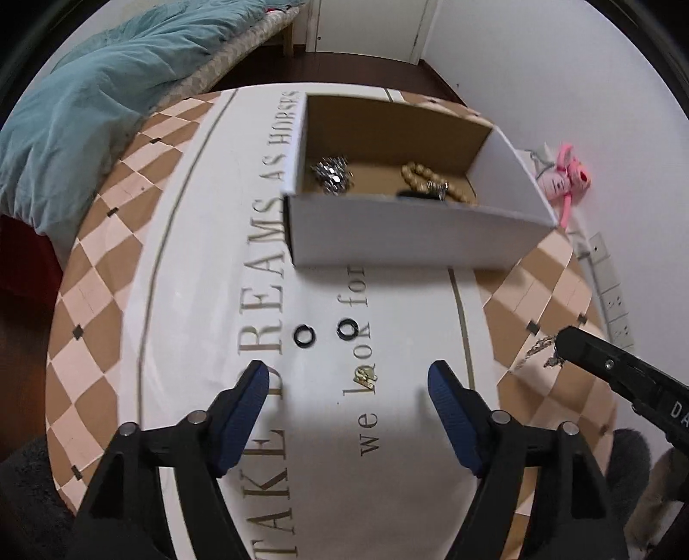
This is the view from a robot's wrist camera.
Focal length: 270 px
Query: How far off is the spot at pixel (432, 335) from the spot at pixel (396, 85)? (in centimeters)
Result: 173.9 centimeters
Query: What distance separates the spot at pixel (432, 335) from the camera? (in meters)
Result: 0.170 meters
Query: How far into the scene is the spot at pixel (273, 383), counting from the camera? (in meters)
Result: 0.145 meters
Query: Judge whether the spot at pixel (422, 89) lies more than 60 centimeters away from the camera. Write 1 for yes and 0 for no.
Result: 1
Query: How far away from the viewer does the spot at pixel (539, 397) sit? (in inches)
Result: 6.2 inches
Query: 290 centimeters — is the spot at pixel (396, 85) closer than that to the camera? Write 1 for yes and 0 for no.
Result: 1
